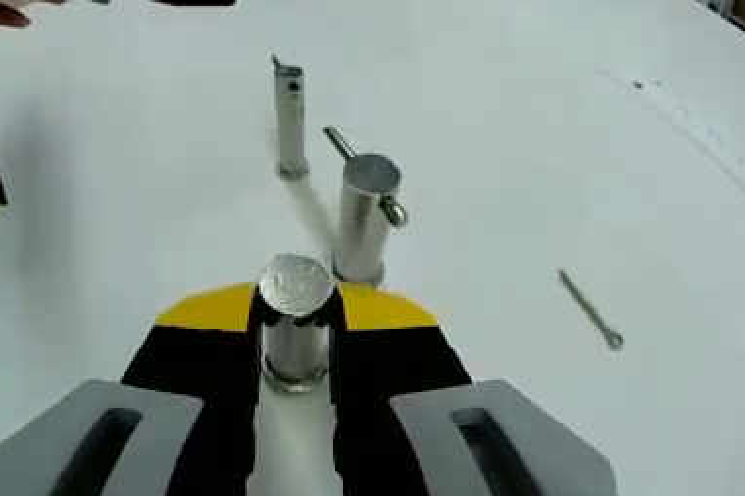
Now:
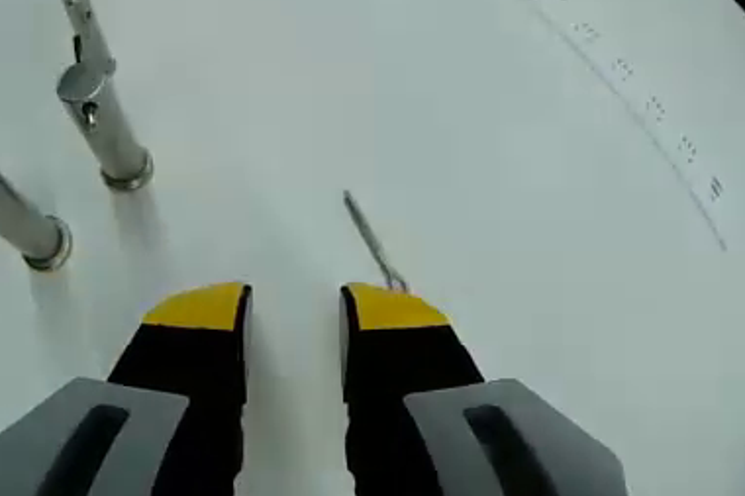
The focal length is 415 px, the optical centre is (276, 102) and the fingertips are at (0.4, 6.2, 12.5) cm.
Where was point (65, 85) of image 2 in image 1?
[351, 177]
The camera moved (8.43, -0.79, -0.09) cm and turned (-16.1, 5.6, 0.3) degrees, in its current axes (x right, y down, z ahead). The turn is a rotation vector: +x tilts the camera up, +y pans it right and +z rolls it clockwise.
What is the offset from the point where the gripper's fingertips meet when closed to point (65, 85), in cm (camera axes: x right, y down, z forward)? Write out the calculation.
Same point in image 1: (351, 177)
Lens distortion: too large to triangulate
Estimated depth ~ 13.3 cm
Right of the camera ~ -7.4 cm
Down from the camera ~ -0.6 cm
From the fingertips = (right, down, depth) - fingertips = (-7.4, -0.6, 13.3) - (0.4, 6.2, 12.5) = (-7.8, -6.8, 0.8) cm
Between the fingers? no
